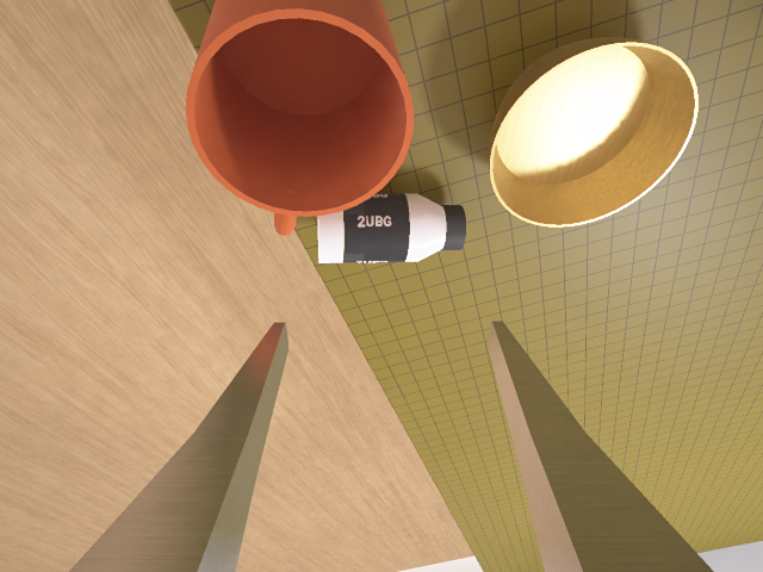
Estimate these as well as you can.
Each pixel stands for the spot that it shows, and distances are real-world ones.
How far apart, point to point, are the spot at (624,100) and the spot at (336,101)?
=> 17.0 centimetres.
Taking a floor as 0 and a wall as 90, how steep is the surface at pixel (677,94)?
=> 73 degrees.
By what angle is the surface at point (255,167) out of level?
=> 90 degrees.
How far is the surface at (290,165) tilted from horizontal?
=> 90 degrees.
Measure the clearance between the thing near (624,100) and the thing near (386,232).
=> 2.5 centimetres.
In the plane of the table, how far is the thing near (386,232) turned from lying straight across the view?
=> 5 degrees.
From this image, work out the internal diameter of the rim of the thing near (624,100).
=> 11.2 centimetres.
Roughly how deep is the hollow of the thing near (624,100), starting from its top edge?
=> 3.1 centimetres.
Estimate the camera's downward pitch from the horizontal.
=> 43 degrees.
